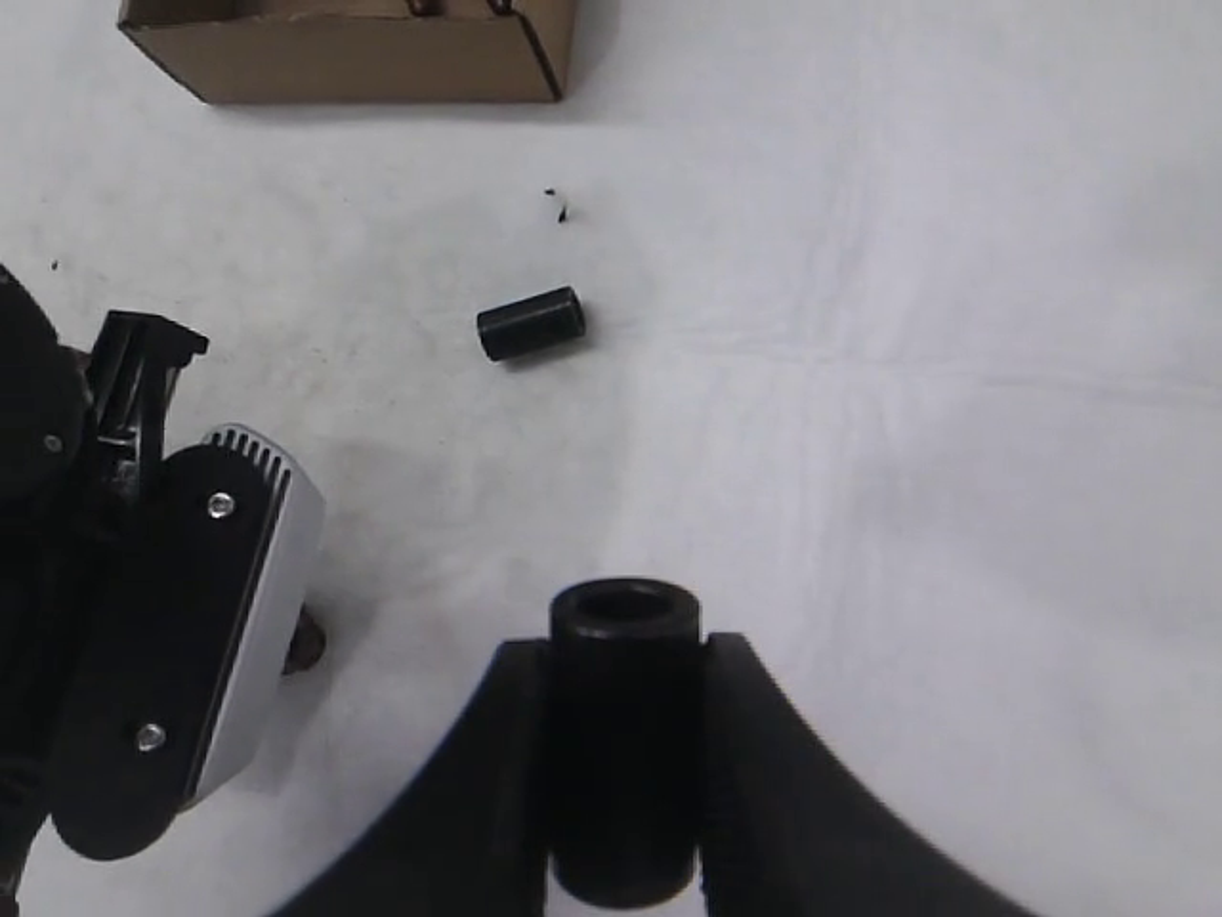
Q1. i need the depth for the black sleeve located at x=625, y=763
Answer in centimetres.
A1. 10.1

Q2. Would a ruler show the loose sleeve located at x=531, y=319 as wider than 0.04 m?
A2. No

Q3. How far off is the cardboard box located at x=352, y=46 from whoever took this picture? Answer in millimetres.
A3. 324

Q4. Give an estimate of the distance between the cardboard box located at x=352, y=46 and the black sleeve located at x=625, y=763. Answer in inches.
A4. 11.5

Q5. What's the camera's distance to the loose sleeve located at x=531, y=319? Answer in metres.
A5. 0.311

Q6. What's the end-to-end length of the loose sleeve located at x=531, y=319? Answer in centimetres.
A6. 3.6

